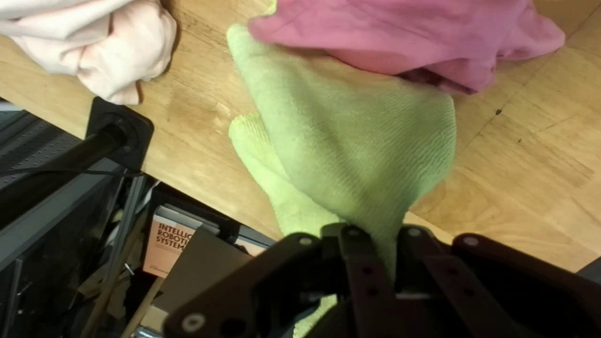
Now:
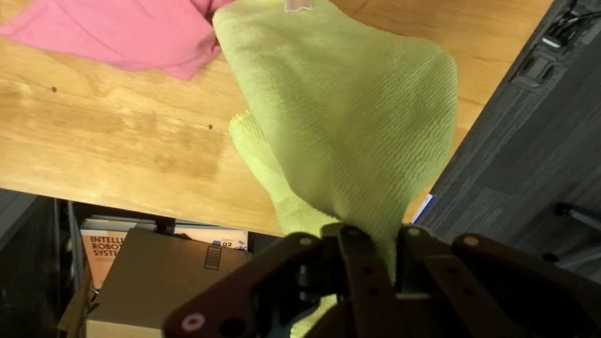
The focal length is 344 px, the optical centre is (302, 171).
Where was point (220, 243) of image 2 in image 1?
hidden
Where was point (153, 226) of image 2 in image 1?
[216, 230]
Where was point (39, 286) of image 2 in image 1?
[81, 247]
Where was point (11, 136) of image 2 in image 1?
[193, 143]
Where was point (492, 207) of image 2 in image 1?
hidden
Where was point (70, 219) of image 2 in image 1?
[130, 196]
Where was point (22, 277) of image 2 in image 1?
[76, 236]
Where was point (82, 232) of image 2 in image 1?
[155, 217]
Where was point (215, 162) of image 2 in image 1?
hidden
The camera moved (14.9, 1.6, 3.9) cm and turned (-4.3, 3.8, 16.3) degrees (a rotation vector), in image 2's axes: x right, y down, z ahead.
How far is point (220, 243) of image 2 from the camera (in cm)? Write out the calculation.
In image 1: hidden, so can't triangulate
Depth ≈ 96.6 cm
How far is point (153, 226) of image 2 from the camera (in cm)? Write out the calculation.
In image 1: (216, 230)
Lens distortion: small
With the camera's turn undone = (216, 230) rotated by (4.3, -3.8, -16.3) degrees = (210, 230)
Disparity in x = 210 - 153 = 57 px
Pixels from centre = 210 - 302 = -92 px
Depth = (focal length × move right - pixels from centre × move ahead) / disparity = (344 × 14.9 - (-92) × 3.9) / 57 = (5125.6 - (-358.8)) / 57 = 5484.4 / 57 = 96.2 cm
